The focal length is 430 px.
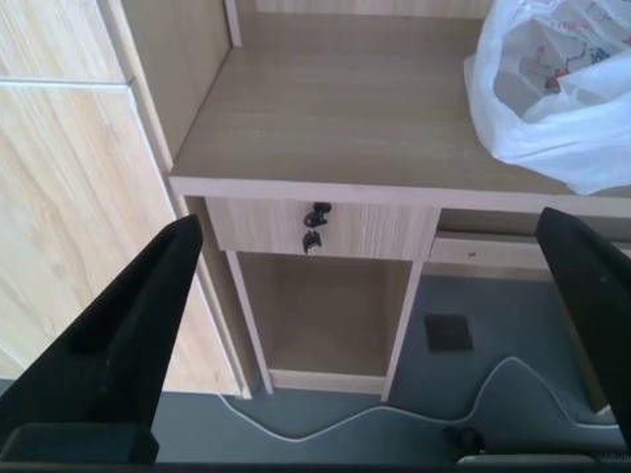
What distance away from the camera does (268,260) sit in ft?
2.795

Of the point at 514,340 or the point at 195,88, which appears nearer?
the point at 195,88

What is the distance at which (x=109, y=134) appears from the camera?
1.492 feet

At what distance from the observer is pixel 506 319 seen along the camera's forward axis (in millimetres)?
1102

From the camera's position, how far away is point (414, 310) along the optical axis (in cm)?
113.2

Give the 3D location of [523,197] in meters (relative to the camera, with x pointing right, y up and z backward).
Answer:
(0.230, 0.042, -0.468)

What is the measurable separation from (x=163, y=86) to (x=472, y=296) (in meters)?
0.958

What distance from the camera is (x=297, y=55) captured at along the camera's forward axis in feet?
2.210

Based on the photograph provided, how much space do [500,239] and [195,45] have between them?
18.02 inches

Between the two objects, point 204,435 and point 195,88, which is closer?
point 195,88

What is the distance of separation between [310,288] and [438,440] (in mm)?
448

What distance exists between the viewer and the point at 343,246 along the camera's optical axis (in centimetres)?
57.4

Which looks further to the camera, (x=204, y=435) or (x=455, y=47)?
(x=204, y=435)

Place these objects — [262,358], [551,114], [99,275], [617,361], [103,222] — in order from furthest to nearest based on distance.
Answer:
[262,358] > [99,275] > [103,222] > [551,114] > [617,361]

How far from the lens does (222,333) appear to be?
0.762m

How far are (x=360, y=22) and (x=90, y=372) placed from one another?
78.6 centimetres

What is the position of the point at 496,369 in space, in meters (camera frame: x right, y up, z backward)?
(0.439, -0.325, -1.024)

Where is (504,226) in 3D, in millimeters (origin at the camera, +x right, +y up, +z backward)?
(247, 12, -555)

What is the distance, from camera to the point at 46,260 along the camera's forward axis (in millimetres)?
637

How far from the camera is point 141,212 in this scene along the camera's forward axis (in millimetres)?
539

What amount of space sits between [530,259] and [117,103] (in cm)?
52.2

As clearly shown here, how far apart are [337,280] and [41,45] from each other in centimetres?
80.2

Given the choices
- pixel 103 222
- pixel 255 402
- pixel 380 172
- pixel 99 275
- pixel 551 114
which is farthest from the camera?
pixel 255 402
